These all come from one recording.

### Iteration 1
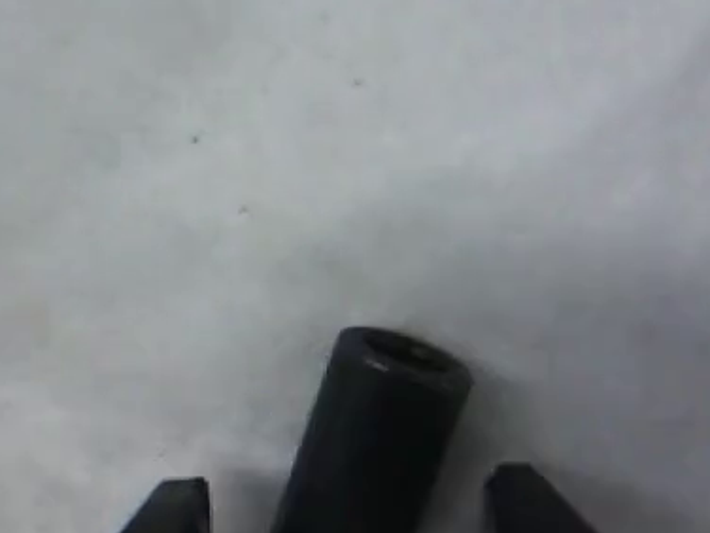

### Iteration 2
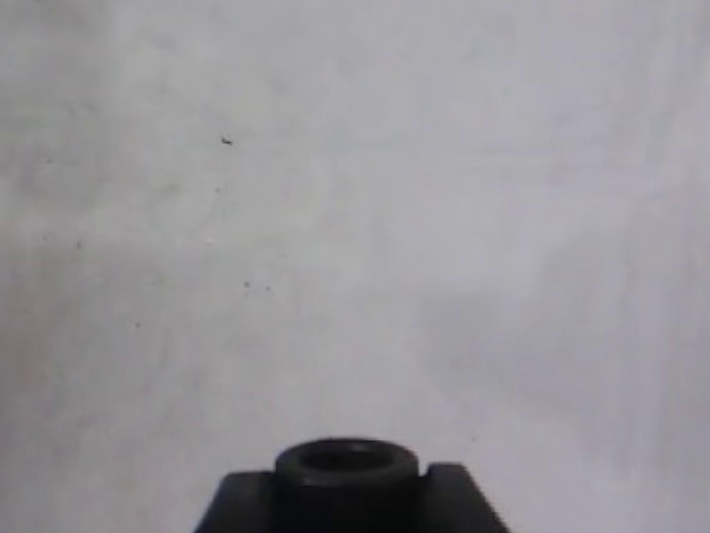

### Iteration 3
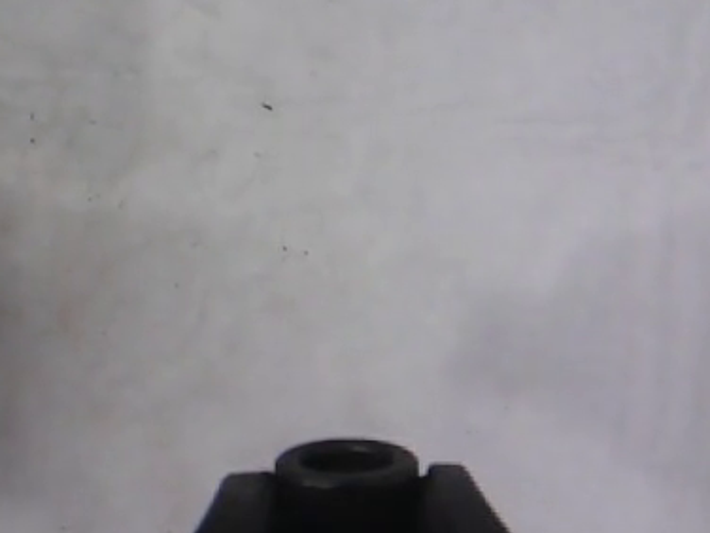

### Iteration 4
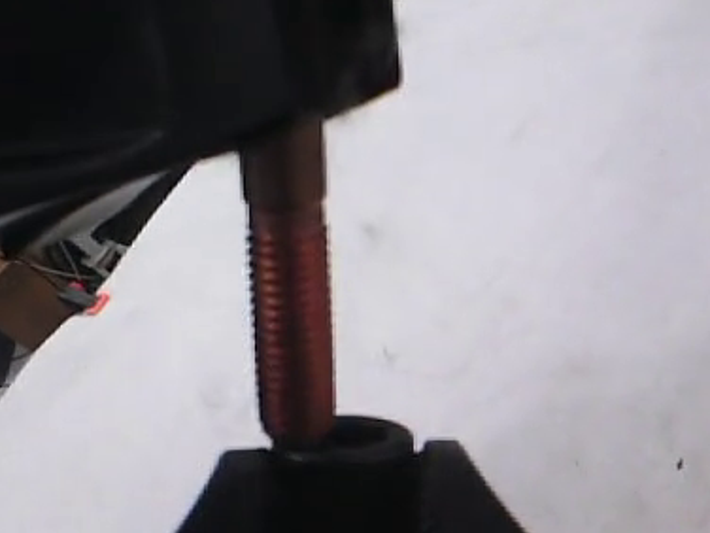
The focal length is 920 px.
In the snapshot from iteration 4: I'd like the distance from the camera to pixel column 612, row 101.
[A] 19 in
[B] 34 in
A
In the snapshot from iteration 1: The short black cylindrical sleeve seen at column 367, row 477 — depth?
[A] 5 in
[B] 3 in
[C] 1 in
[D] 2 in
A
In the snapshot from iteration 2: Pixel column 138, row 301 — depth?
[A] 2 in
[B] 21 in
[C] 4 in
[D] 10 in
D
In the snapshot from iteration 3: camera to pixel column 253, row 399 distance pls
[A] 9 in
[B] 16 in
A
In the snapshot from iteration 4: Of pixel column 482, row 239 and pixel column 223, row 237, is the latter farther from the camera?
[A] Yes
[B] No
A
